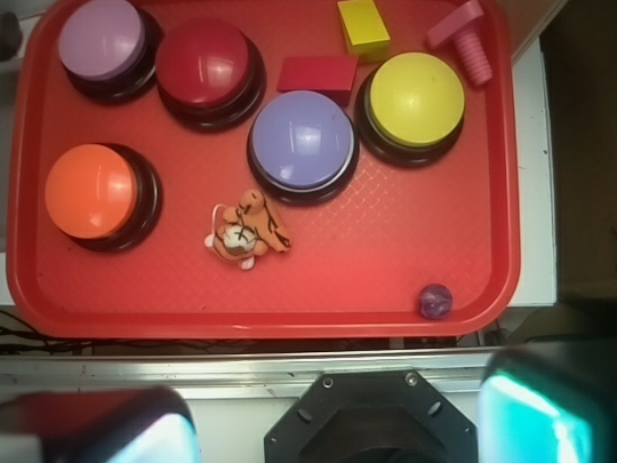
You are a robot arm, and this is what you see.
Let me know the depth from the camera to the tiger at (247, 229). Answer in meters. 0.27 meters from the camera.
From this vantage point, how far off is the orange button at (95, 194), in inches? It's about 10 inches away.
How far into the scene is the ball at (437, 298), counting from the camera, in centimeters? The camera is 28 centimeters from the ball at (437, 298).
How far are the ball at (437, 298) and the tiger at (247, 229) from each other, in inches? They're about 6 inches apart.
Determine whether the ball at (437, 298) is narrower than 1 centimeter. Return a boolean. False
